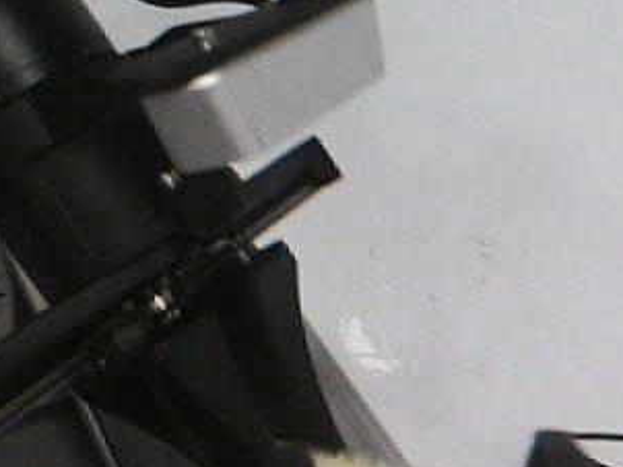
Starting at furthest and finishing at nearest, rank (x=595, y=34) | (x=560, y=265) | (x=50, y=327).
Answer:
(x=595, y=34)
(x=560, y=265)
(x=50, y=327)

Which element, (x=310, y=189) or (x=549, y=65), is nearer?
(x=310, y=189)

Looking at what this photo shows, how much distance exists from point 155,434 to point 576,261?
208 millimetres

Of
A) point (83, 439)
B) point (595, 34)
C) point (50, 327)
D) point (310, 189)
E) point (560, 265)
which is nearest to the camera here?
point (50, 327)

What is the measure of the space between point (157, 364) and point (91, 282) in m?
0.03

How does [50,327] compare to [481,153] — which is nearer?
[50,327]

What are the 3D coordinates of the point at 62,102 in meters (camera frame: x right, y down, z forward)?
(-0.062, -0.033, 0.266)

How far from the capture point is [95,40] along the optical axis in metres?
0.28

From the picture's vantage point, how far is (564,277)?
1.382 feet

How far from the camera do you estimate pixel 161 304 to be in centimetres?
26.8

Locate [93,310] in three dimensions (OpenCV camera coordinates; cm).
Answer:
(-5.4, 1.9, 26.0)

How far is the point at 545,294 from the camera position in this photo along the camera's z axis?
0.42 metres

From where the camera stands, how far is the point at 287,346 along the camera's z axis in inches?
11.57

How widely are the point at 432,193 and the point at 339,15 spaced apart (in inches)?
9.70

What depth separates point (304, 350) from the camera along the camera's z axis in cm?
29.9

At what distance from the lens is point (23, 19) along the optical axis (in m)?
0.27

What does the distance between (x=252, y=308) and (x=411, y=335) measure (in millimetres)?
171

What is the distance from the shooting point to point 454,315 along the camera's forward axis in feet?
1.44

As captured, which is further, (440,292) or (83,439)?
(83,439)

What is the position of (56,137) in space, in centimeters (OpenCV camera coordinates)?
(-6.4, -2.4, 26.5)

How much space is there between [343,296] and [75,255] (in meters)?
0.22

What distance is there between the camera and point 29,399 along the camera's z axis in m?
0.26

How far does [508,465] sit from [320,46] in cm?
22.8
